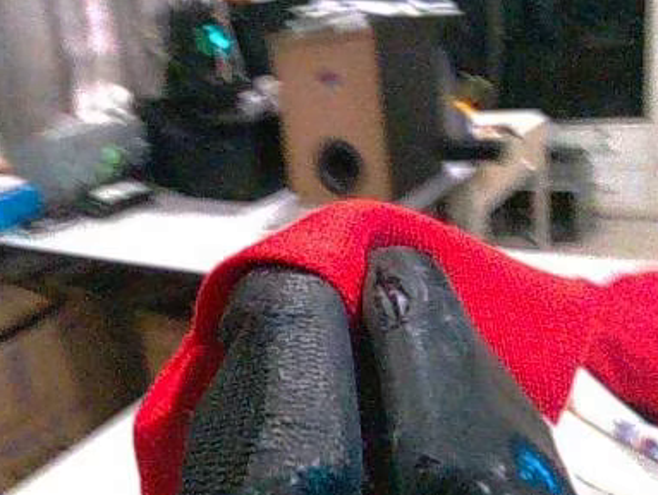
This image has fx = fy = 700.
Prompt: camera to the spot at column 461, row 239 distance pls
No need to be exact. Write numbers in words.
Response: Twelve centimetres.

Prompt: Find the real distance, not the image one, between the spot at column 289, row 268 and the spot at column 303, row 310. No need to be exact. Write numbers in words.
Response: One centimetre.

Prompt: Find the distance between the spot at column 545, row 325 and the camera. No need to be exact. Write numbers in words.
Response: Twelve centimetres.

Prompt: Find the real distance, not the image one, between the spot at column 406, row 287 and the spot at column 461, row 239. No need to be exact. Write numbers in words.
Response: Four centimetres.

